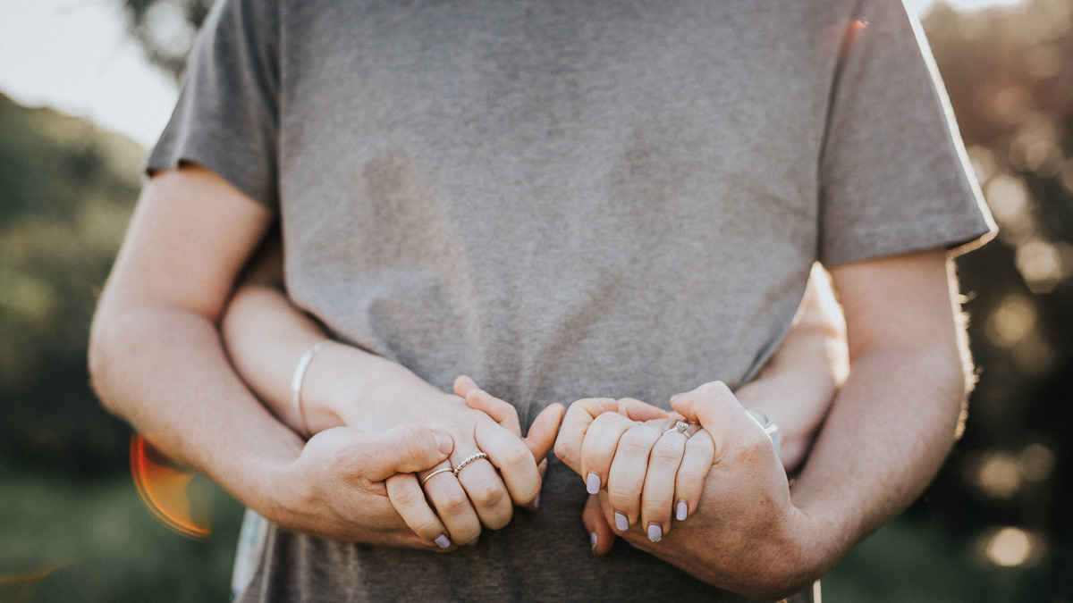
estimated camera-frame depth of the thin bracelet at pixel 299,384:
0.493 m
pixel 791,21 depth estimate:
0.519 m
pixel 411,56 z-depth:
0.509 m
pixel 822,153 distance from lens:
0.542 m
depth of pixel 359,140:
0.507 m
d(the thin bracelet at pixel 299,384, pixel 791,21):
0.426 m
